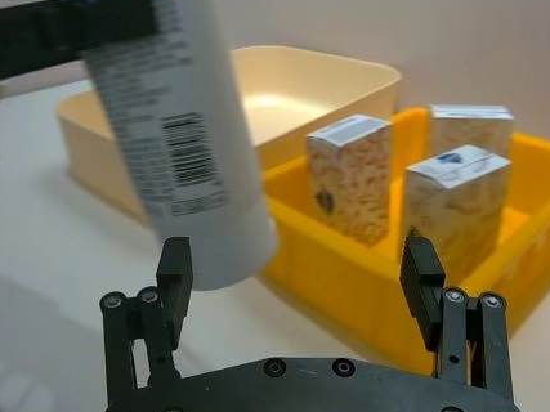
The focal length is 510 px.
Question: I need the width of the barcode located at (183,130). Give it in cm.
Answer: 1.5 cm

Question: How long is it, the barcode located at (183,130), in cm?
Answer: 2.7 cm

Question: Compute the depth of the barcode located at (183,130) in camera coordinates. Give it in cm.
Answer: 18.3 cm

